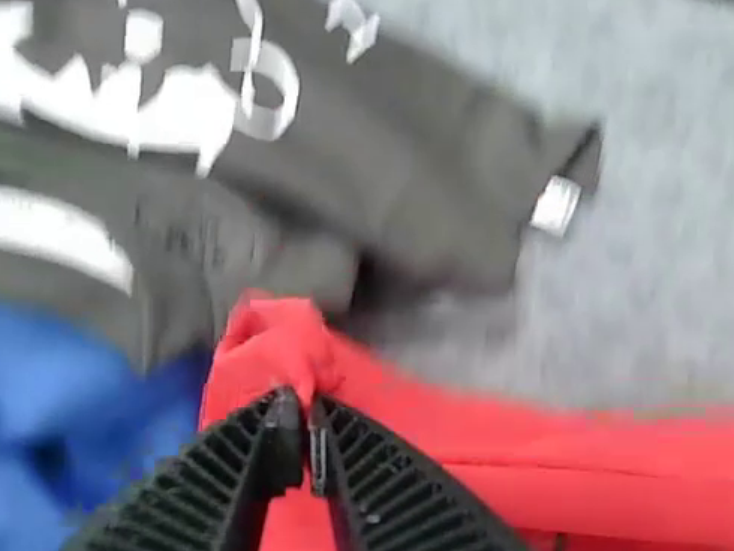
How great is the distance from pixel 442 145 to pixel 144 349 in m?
0.130

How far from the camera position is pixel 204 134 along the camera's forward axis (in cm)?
18.9

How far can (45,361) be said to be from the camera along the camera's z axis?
17.7 cm

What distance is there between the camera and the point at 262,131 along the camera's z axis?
0.646 feet

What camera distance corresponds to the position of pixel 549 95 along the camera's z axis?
11.51 inches

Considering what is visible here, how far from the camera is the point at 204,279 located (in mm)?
183

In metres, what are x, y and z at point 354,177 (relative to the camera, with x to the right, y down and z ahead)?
(-0.004, -0.030, 0.210)

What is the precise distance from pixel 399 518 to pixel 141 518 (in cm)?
3.4

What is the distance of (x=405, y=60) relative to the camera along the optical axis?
0.265 meters

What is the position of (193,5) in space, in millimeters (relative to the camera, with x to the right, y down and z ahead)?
(-51, -79, 199)

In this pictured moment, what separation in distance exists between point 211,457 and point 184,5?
14.6 centimetres

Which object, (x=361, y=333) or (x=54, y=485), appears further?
(x=361, y=333)

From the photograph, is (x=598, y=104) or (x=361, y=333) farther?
(x=598, y=104)

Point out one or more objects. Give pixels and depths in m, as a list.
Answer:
- blue shirt (0, 391): 0.173 m

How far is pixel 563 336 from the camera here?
0.249 meters

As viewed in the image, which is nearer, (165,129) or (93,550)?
(93,550)

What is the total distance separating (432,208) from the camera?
22.5 centimetres

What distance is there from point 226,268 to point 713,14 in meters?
0.274
